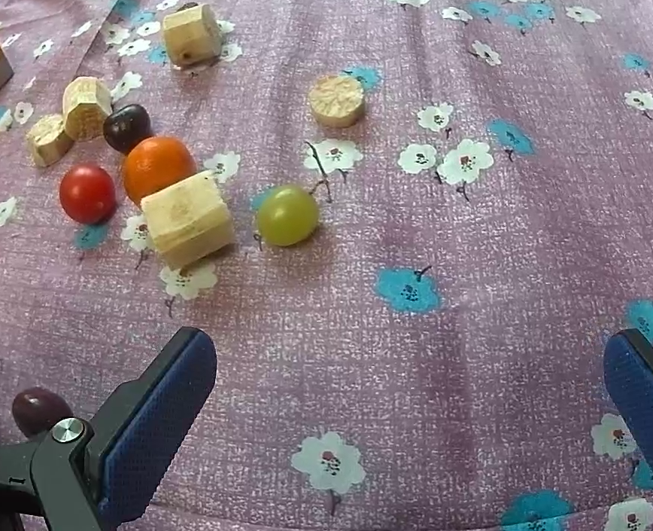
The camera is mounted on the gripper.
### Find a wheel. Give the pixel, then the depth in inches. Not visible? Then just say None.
None

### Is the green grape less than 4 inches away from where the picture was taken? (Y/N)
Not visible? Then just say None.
N

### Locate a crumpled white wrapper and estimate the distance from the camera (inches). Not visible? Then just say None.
None

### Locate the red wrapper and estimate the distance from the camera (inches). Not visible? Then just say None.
None

